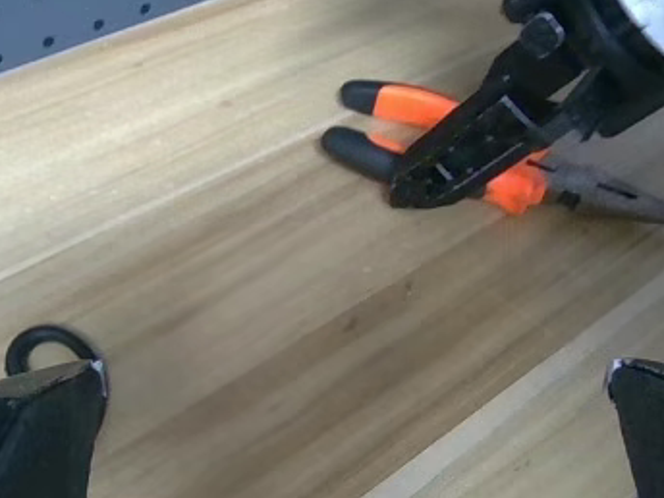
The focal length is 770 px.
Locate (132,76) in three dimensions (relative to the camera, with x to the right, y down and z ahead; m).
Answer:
(-0.086, -0.074, 0.334)

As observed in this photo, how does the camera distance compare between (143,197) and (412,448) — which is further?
(143,197)

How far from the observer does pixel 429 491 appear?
0.242 metres

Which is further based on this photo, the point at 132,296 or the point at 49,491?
the point at 132,296

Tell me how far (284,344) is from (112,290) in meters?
0.064

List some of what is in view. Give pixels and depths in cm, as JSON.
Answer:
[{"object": "pliers", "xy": [520, 192], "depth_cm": 31.4}]

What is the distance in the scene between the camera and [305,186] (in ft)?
1.041

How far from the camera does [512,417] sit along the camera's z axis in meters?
0.262

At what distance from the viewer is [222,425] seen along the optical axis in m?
0.246

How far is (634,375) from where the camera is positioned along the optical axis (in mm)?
103

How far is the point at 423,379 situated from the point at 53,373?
0.616 ft

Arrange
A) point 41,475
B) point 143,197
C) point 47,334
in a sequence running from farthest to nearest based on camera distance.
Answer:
1. point 143,197
2. point 47,334
3. point 41,475

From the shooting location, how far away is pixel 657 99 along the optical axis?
0.244 metres

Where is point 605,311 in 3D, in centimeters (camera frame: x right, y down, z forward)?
(10.5, 2.5, 29.8)

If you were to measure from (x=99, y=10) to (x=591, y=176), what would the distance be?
22.2cm

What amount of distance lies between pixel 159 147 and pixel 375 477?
0.160 m

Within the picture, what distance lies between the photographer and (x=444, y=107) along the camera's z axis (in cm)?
32.9

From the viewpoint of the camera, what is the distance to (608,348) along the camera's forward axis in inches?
11.34
